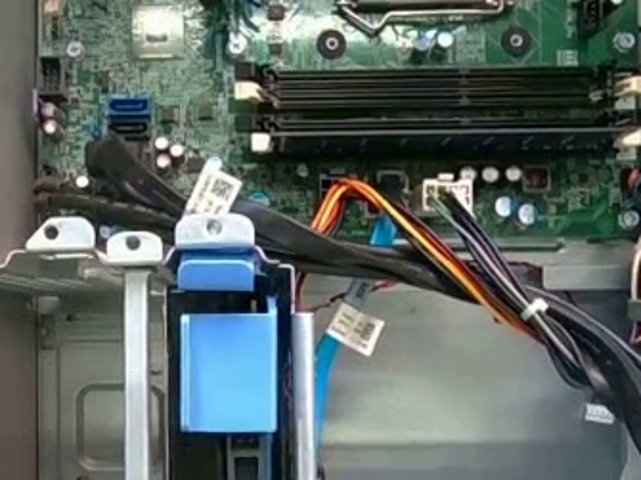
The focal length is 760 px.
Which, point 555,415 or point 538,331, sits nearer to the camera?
point 538,331

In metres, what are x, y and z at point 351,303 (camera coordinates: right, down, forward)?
(0.010, 0.023, 0.271)

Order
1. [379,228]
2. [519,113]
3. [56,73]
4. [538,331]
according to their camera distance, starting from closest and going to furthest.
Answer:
[538,331]
[379,228]
[56,73]
[519,113]

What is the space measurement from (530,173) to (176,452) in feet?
0.669

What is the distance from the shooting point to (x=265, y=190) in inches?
12.20

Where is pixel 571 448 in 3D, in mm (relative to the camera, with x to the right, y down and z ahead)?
(106, 89, 329)

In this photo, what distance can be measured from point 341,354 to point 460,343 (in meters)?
0.051

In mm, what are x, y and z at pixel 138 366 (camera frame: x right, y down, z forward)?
(-41, 28, 164)

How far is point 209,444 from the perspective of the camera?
165mm

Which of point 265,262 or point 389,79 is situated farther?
point 389,79

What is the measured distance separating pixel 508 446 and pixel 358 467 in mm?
64

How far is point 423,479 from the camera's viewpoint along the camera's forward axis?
321 millimetres

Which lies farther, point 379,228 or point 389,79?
point 389,79

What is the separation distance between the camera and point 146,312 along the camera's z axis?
0.166 m

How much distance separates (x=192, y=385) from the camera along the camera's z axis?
0.162 metres

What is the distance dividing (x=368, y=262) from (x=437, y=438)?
112 millimetres

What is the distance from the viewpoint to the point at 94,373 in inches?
12.12

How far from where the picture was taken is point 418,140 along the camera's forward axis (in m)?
0.294

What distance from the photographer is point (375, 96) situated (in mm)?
312

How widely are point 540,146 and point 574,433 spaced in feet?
0.400

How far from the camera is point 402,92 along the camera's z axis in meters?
0.312

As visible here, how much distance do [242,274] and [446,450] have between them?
195 mm

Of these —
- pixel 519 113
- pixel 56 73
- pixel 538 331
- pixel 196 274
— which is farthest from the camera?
pixel 519 113
